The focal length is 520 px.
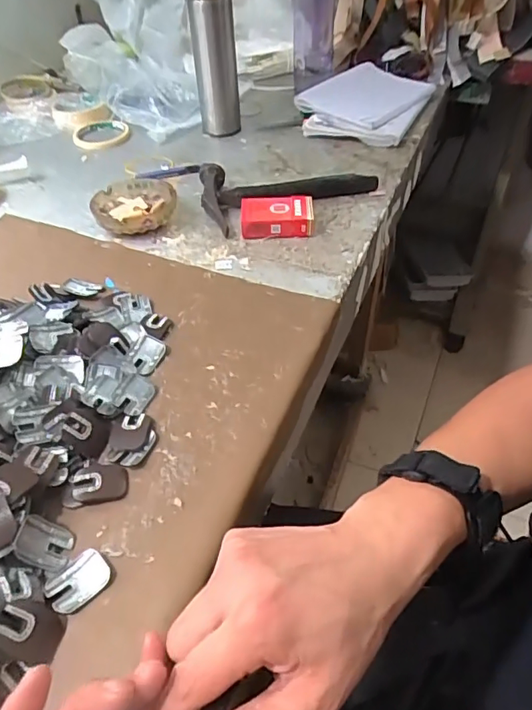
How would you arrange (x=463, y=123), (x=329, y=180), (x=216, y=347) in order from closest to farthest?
(x=216, y=347) → (x=329, y=180) → (x=463, y=123)

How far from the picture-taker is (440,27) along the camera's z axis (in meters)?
0.943

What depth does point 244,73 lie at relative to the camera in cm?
104.0

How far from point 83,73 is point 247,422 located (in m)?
0.798

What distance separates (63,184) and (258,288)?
40.3cm

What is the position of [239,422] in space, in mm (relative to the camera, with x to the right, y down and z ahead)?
(-22, 58, 440)

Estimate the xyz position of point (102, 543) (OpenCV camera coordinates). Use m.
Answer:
(-0.118, 0.135, 0.373)

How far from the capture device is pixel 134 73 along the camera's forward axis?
0.873 metres

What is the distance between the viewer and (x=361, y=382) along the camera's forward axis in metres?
1.298

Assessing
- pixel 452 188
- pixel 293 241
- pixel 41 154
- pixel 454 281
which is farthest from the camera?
pixel 454 281

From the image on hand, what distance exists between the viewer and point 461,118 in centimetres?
122.4

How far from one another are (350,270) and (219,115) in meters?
0.413

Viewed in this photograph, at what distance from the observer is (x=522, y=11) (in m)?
0.960

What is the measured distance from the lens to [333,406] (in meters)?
1.300

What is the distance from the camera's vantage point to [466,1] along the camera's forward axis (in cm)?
87.2

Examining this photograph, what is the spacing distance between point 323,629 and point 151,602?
0.160 meters

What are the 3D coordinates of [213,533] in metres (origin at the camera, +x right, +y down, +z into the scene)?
(-0.038, 0.130, 0.377)

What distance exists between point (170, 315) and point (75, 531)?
0.237 metres

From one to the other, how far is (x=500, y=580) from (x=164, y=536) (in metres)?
0.296

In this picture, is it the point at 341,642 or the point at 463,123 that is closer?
the point at 341,642

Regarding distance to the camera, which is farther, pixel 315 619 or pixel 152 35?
pixel 152 35

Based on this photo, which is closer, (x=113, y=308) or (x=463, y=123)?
(x=113, y=308)

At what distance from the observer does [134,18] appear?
40.62 inches
